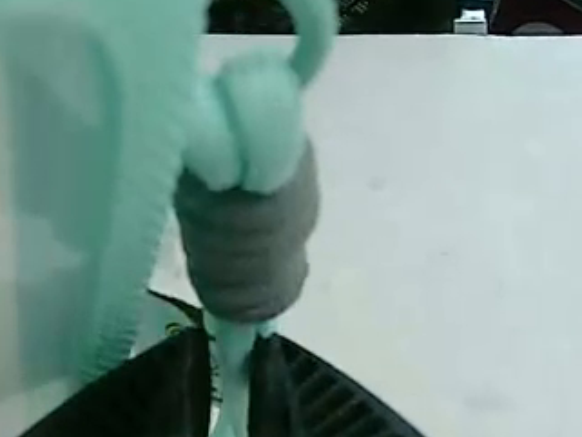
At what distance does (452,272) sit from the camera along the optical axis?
13.48 inches

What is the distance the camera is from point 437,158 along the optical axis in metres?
0.417

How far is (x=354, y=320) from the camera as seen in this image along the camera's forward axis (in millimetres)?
320

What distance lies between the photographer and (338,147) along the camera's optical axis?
16.80 inches

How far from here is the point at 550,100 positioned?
0.464 metres

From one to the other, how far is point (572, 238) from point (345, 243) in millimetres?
99

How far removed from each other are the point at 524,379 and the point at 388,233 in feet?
0.318

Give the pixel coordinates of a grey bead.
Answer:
(243, 242)

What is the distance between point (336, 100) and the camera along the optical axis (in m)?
0.469

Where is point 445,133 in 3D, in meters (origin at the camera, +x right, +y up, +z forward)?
(0.082, 0.045, 0.437)

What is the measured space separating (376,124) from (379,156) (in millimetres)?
33

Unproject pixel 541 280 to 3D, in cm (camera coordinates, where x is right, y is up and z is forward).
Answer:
(10.3, -2.5, 33.9)

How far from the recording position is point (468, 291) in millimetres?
334

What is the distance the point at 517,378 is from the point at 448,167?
142 millimetres

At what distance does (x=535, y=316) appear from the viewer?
1.054ft
